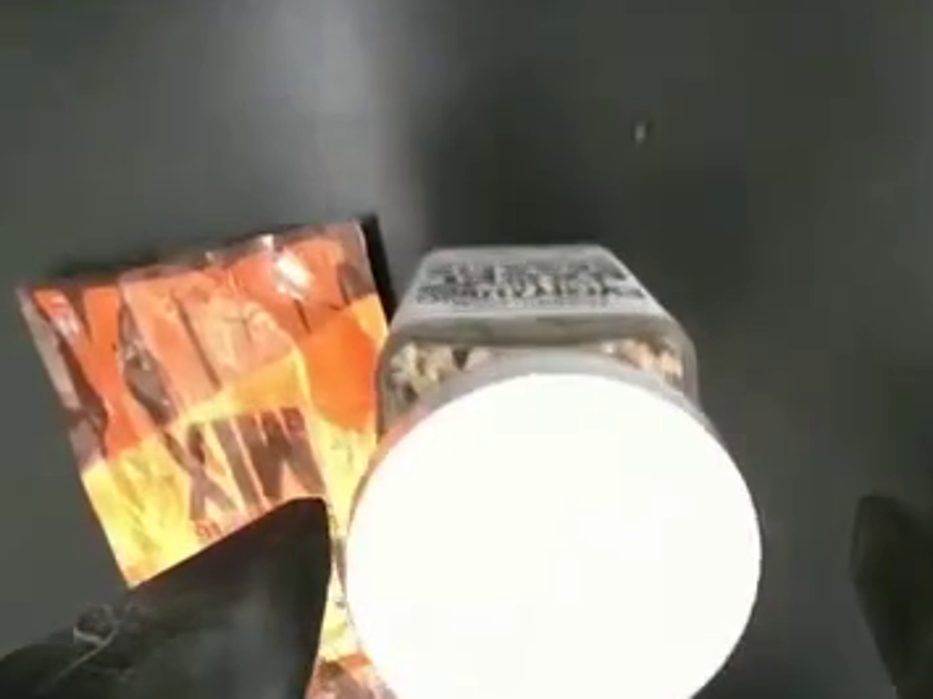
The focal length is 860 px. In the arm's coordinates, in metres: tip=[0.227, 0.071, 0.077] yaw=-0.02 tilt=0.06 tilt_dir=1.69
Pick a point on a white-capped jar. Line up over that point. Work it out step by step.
White-capped jar: pixel (550, 547)
Spot straight below the gripper: (615, 542)
Offset right in the image ≈ -0.009 m
Offset up in the image ≈ 0.009 m
Image right, in the arm's axes = (cos(yaw), sin(yaw)) = (cos(-0.02), sin(-0.02)) = (1.000, -0.020)
Image up, in the arm's axes = (-sin(yaw), cos(yaw)) = (0.020, 1.000)
Move = offset right × image right + offset up × image up = -0.009 × (1.000, -0.020) + 0.009 × (0.020, 1.000) = (-0.009, 0.009) m
Goal = tip + move = (0.227, 0.071) + (-0.009, 0.009) = (0.218, 0.080) m
Length of the move = √((-0.009)² + 0.009²) = 0.013 m
Already lined up (within 0.02 m)? 0.013 < 0.02, so yes
